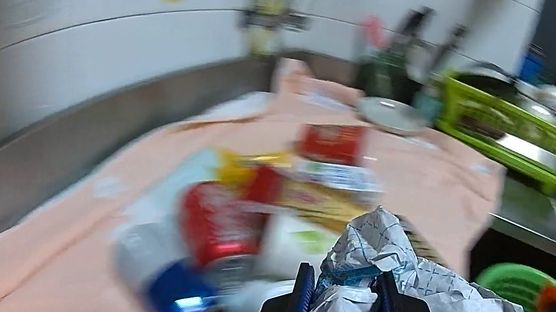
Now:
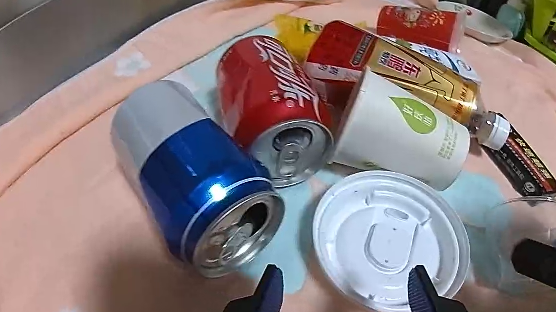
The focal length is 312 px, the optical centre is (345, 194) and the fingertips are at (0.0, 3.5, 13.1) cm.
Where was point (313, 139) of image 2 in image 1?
[243, 264]
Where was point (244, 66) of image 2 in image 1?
[194, 213]
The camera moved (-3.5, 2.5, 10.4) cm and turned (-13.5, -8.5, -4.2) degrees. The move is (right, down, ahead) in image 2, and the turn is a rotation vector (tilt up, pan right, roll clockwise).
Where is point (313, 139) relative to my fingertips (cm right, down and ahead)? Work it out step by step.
Match in image 1: (243, 264)
Lens distortion: too large to triangulate
Depth by eye: about 18.1 cm
Right of the camera = (x - centre x) * depth / focal length = (313 - 345) * 18.1 / 312 = -1.9 cm
Down from the camera = (y - centre y) * depth / focal length = (139 - 194) * 18.1 / 312 = -3.2 cm
Offset = (right, down, depth) - fingertips = (-1.9, -3.2, 18.1) - (0.0, 3.5, 13.1) = (-1.9, -6.7, 5.0) cm
Would closing now pinch that exact spot? no
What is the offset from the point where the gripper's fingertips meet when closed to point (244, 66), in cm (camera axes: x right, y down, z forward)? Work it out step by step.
Match in image 1: (194, 213)
Lens distortion: too large to triangulate
Depth by eye: about 18.5 cm
Right of the camera: about -6.6 cm
Down from the camera: about -8.4 cm
Offset = (right, down, depth) - fingertips = (-6.6, -8.4, 18.5) - (0.0, 3.5, 13.1) = (-6.6, -11.9, 5.4) cm
Would closing now pinch that exact spot? no
